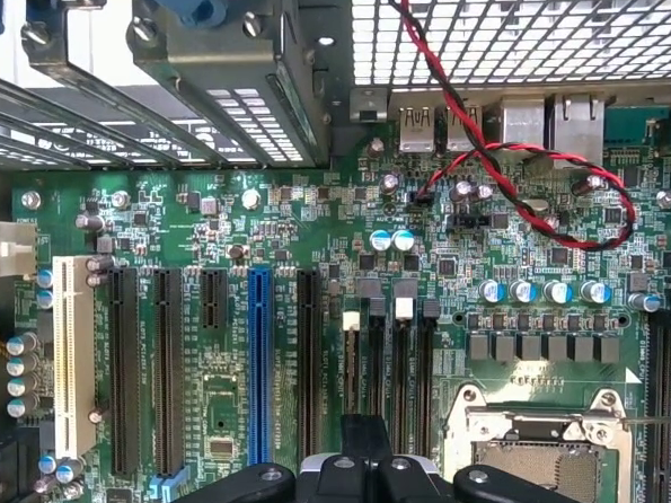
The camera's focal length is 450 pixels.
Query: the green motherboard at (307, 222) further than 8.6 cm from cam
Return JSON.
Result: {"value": true}
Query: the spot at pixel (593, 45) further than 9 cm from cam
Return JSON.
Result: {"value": true}
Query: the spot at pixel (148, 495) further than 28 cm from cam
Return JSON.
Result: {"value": false}
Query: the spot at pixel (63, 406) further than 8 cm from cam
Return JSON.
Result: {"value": true}
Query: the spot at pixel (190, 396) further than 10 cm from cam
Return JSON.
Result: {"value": true}
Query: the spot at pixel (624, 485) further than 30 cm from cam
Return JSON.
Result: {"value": false}
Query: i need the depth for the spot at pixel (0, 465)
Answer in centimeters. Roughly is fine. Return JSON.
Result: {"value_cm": 18}
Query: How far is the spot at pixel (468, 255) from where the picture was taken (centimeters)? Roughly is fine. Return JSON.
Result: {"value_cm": 19}
